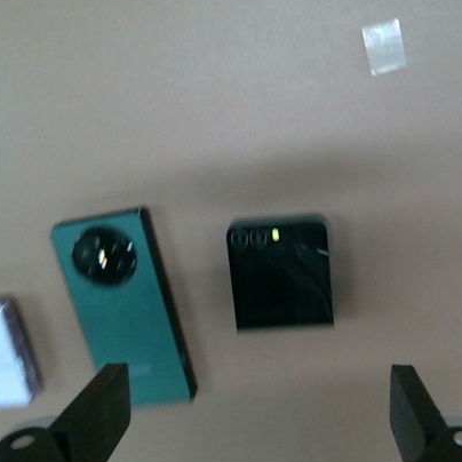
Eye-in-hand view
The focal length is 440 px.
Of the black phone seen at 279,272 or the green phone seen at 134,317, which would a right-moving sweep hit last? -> The black phone.
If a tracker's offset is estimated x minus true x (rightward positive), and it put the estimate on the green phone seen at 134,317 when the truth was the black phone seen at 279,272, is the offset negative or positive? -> Negative.
